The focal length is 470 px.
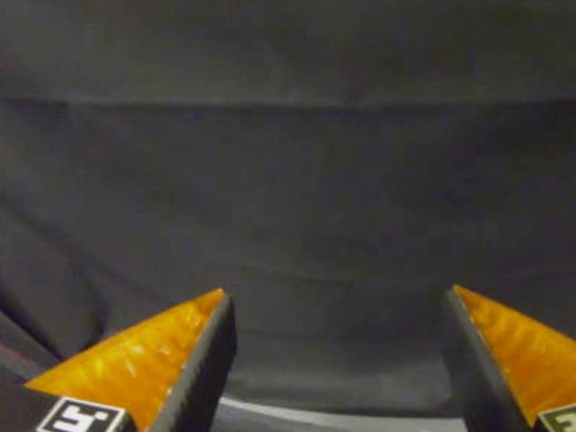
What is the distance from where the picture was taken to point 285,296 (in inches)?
24.49

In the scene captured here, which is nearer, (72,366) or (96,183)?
(72,366)

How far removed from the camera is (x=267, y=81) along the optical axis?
372 millimetres

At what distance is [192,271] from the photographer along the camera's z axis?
0.658 metres

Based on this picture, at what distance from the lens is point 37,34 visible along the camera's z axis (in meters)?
0.397

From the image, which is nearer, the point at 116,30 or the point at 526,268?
the point at 116,30

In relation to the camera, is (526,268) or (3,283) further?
(3,283)

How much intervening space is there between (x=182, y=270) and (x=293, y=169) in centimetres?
30.6

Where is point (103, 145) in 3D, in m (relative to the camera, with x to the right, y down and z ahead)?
(-0.209, -0.080, 0.499)

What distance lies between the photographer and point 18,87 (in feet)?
1.526

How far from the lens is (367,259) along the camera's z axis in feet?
1.740

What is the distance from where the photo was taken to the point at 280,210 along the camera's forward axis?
499 mm

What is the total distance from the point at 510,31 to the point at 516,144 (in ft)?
0.381

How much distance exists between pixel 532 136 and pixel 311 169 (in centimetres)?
20.2

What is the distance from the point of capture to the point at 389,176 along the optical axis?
1.381 feet

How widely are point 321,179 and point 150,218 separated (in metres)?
0.254

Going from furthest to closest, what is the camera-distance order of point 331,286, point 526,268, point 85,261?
point 85,261 > point 331,286 > point 526,268

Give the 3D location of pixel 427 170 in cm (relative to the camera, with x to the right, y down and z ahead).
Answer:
(12.2, -4.4, 40.3)

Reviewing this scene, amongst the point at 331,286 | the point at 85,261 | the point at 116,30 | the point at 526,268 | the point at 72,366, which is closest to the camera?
the point at 72,366

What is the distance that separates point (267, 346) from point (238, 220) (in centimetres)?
29.7

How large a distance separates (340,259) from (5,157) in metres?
0.484

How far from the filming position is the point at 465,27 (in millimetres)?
288

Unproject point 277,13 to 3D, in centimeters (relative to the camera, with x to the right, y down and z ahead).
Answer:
(-1.1, -17.0, 32.0)
